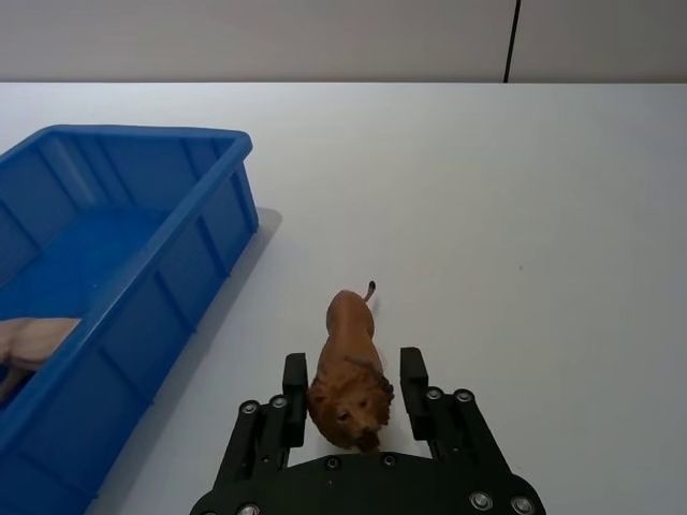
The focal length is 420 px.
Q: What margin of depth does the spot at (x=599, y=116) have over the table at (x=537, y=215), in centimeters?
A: approximately 9.0 centimetres
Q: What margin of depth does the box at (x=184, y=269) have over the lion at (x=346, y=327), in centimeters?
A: approximately 6.4 centimetres
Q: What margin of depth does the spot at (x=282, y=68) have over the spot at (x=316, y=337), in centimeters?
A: approximately 27.3 centimetres
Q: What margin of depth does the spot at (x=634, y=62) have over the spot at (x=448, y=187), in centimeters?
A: approximately 8.7 centimetres
